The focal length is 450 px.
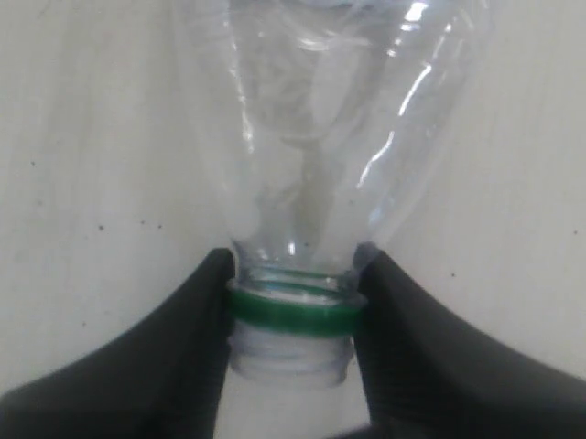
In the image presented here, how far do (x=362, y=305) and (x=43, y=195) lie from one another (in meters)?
0.097

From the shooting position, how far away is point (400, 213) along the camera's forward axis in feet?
0.441

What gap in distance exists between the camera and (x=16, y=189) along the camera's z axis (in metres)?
0.133

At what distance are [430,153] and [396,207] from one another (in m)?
0.019

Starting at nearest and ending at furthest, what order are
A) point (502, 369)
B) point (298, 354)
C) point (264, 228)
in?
point (502, 369) → point (298, 354) → point (264, 228)

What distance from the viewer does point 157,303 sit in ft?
0.435

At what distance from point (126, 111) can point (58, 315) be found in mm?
63

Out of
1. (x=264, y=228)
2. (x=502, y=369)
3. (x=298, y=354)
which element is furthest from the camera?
(x=264, y=228)

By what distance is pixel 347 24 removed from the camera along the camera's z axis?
5.24 inches

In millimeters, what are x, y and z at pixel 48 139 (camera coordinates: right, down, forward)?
(-71, -17, 133)

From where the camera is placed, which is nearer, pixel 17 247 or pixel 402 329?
pixel 402 329

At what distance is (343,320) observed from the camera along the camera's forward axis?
0.335 ft

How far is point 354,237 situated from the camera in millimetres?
132

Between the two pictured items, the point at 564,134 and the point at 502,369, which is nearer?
the point at 502,369

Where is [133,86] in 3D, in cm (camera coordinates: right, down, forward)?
(-4.6, -3.3, 13.3)

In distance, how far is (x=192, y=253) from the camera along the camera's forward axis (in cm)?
13.3

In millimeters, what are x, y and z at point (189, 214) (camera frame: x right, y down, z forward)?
(-30, 4, 133)

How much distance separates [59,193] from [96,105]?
0.091ft

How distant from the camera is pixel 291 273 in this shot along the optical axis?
0.364 ft

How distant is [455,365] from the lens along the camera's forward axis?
2.69 inches

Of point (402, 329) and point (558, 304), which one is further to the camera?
point (558, 304)

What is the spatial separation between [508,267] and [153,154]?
0.110 meters

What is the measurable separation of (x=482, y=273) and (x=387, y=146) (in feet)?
0.155
